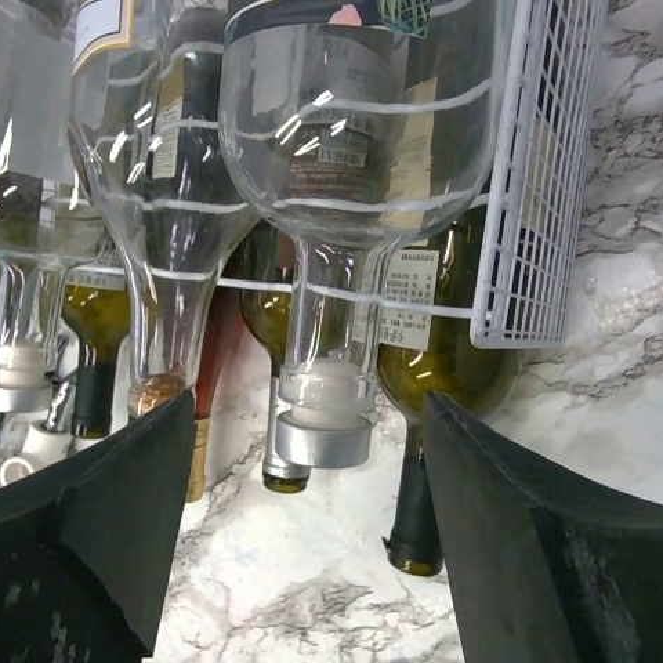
Query: Turning the picture a quarter turn clockwise, is the white label @ (104, 28) then below or above the wine bottle @ (270, 254)?
Result: above
Query: If the aim is to nudge the white label @ (104, 28) so it ends up further from the wine bottle @ (270, 254), should the gripper contact the white label @ (104, 28) on its left or right side from the camera's perspective?
Result: right
Query: With scissors working down from the picture's top, which of the wine bottle @ (270, 254) or the white label @ (104, 28) do they reach first?
Result: the white label
